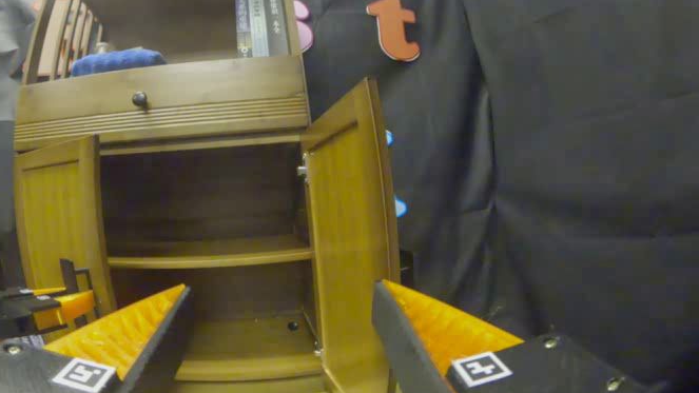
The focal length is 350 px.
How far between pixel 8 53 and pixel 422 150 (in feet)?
4.58

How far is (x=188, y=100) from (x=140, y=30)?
1.973 ft

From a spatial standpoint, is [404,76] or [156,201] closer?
[156,201]

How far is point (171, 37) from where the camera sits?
31.74 inches

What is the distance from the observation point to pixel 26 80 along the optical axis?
0.38 metres

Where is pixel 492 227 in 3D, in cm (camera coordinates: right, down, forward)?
(53.7, 14.2, 118.7)

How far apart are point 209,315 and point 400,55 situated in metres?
1.11

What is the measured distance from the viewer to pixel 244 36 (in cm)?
63.4

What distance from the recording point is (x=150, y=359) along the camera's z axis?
8.8cm

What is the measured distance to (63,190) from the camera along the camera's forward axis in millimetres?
354

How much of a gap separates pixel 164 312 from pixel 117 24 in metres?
1.11

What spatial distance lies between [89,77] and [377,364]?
2.198 feet

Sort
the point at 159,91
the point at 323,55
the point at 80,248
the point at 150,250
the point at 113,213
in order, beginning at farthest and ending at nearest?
the point at 323,55, the point at 113,213, the point at 150,250, the point at 159,91, the point at 80,248

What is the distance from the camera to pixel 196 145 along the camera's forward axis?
50.0cm

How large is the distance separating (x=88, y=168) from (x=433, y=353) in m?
0.44

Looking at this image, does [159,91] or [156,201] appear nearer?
[159,91]

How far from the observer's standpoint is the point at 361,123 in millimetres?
309

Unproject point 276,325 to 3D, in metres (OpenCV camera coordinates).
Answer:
(-0.174, 0.393, 0.830)

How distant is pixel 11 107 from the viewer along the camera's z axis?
54.7cm

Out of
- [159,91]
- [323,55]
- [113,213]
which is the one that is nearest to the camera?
[159,91]

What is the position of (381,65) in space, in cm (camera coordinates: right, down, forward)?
(11.9, -48.1, 104.3)

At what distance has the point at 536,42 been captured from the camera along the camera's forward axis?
2.991ft
